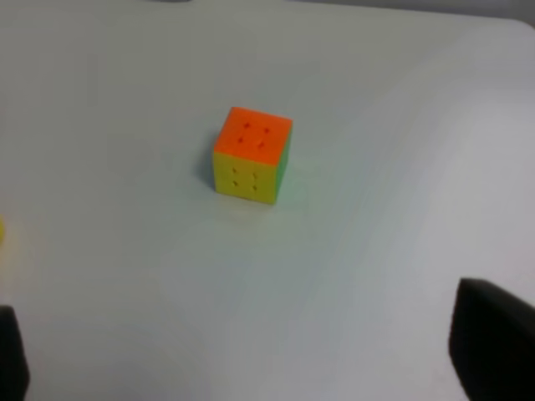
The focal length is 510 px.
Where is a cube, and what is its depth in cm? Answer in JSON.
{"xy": [252, 154], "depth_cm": 39.3}
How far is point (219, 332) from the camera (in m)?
0.370
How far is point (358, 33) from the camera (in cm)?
55.4
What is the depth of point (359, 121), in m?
0.484
